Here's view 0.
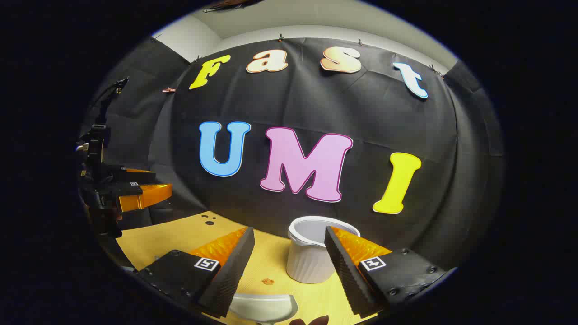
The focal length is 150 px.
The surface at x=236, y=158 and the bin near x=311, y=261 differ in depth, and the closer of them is the bin near x=311, y=261.
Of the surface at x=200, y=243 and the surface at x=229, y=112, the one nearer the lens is the surface at x=200, y=243.
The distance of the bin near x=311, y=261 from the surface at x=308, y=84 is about 67.8 centimeters.
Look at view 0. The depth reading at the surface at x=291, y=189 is 57.7 centimeters.
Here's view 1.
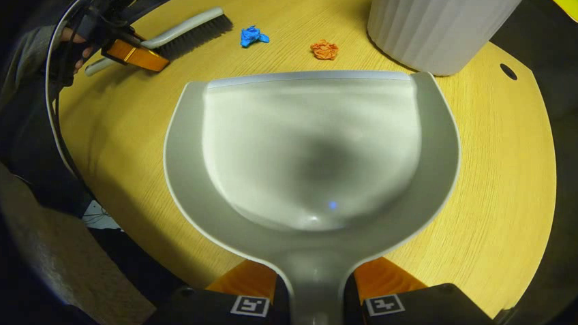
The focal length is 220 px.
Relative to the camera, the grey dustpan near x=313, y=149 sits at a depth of 16.3 centimeters.
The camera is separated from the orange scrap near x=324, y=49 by 26.1 centimeters.
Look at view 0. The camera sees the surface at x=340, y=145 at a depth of 49.3 centimeters.
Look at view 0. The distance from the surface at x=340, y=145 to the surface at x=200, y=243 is 72.0 centimeters.
